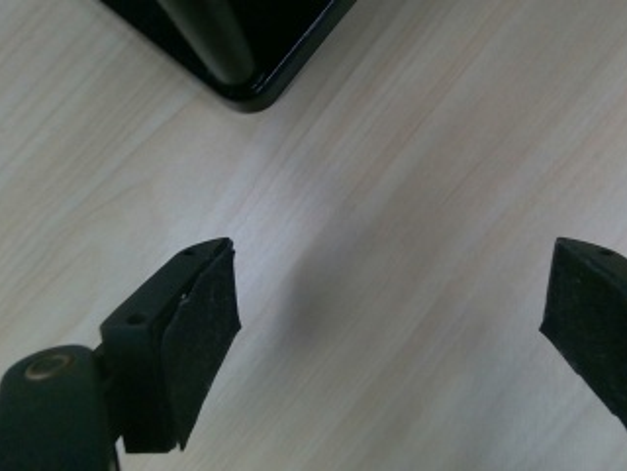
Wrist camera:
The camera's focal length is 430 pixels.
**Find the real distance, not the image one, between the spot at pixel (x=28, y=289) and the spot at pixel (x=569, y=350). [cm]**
17.3 cm

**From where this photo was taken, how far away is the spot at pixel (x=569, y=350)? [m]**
0.086 m

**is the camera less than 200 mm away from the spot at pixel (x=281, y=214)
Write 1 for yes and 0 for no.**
1

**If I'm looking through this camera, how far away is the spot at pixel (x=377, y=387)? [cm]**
15.1 cm

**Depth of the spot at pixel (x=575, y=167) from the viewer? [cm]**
14.8 cm

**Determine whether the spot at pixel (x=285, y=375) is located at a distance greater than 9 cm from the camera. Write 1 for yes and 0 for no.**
1

